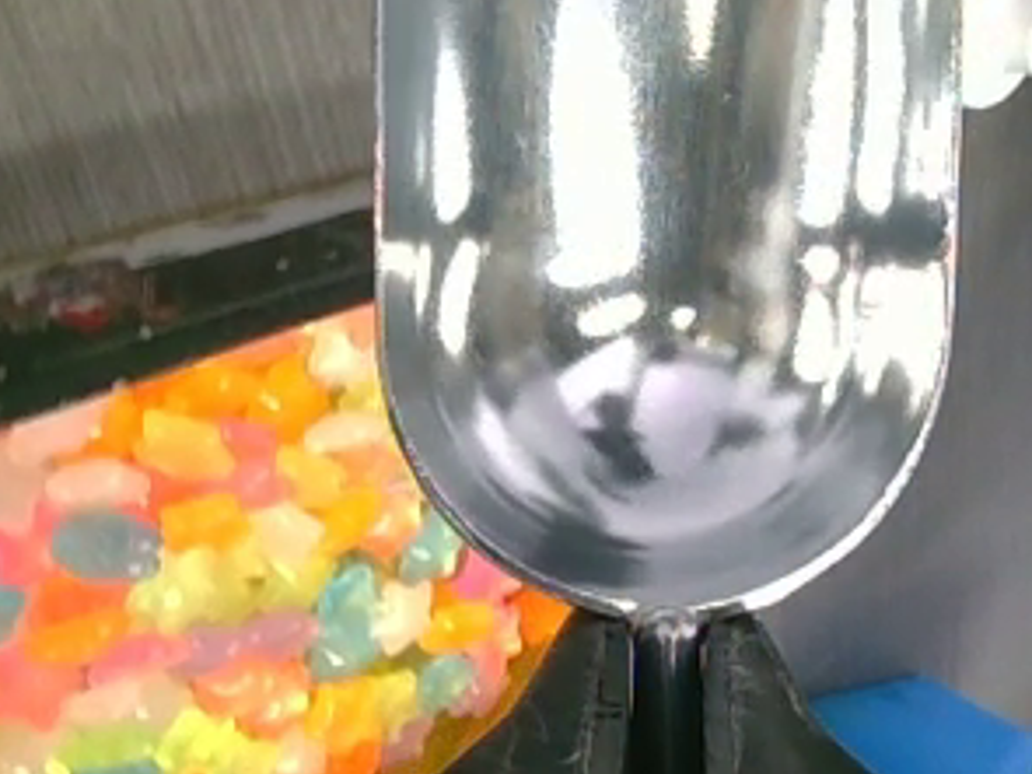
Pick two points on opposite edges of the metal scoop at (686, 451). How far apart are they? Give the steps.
Real size ≈ 4.9 cm
Endpoints: (411, 451), (914, 451)
Size in the image = 914 - 411 = 503 px
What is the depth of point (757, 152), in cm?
13.0
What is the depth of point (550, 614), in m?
0.399
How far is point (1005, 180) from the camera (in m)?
0.525
